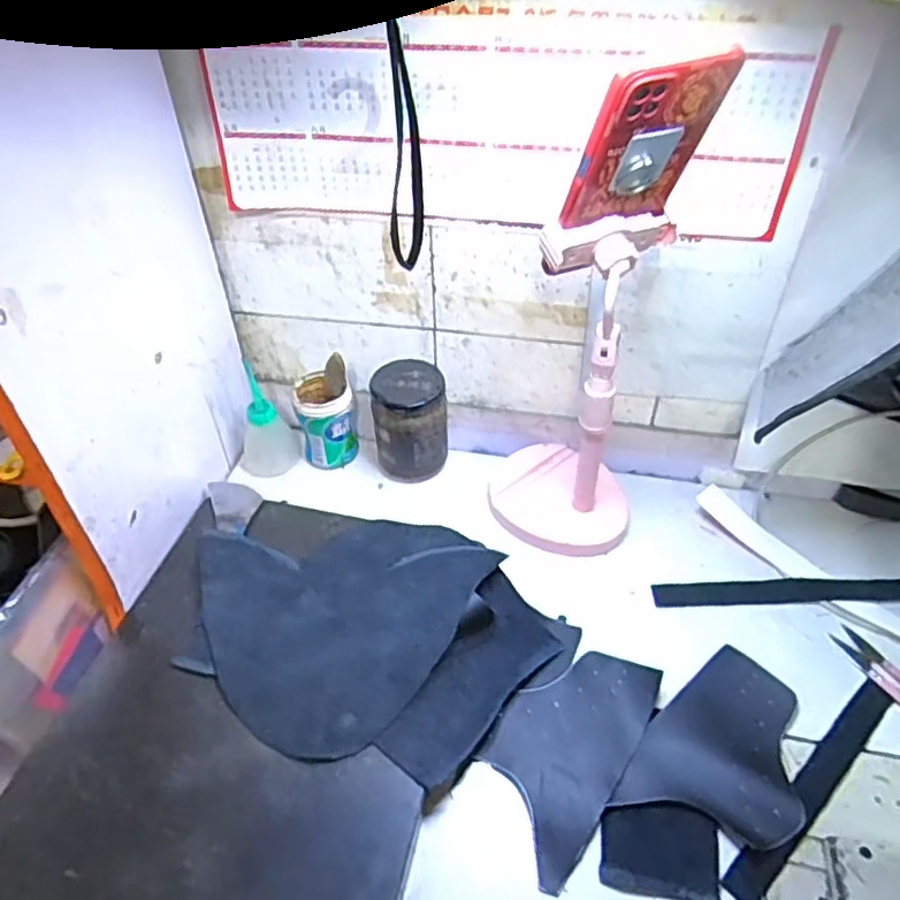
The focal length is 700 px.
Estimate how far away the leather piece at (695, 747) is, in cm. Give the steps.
Edge pixels: (730, 645), (650, 804)
Real span across the view ≈ 11.9 cm
Apparent span = √((730 - 650)² + (804 - 645)²) = 178 px
Distance = focal length × real span / apparent span = 700 × 11.9 / 178 = 46.8 cm
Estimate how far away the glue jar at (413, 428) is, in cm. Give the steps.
Edge pixels: (404, 359), (416, 482)
Real span across the view ≈ 11.3 cm
Apparent span = √((416 - 404)² + (482 - 359)²) = 124 px
Distance = focal length × real span / apparent span = 700 × 11.3 / 124 = 63.8 cm
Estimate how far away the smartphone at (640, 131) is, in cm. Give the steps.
Edge pixels: (558, 224), (743, 50)
Real span across the view ≈ 14.5 cm
Apparent span = √((743 - 558)² + (224 - 50)²) = 254 px
Distance = focal length × real span / apparent span = 700 × 14.5 / 254 = 40.0 cm
